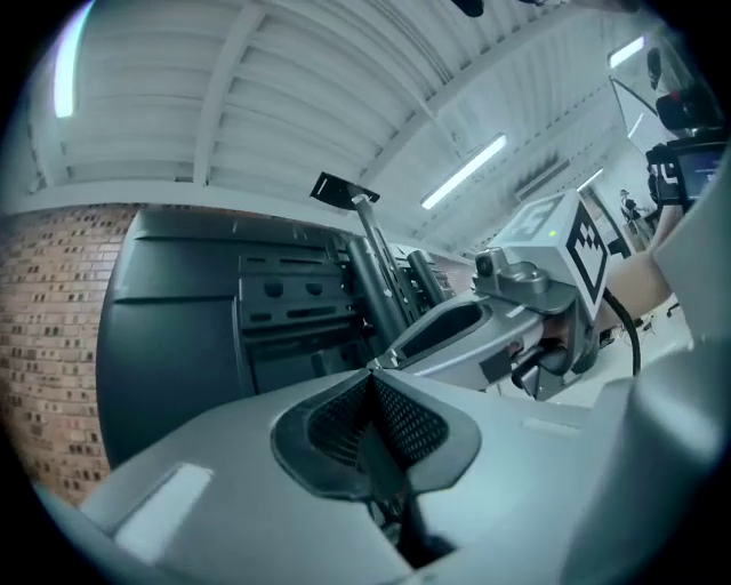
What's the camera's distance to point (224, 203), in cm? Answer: 98.2
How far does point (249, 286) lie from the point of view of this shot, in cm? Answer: 20.8
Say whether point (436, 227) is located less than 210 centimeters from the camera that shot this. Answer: no
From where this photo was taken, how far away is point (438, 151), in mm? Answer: 1536
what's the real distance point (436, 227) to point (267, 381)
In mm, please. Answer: 3148
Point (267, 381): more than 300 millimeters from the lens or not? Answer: no
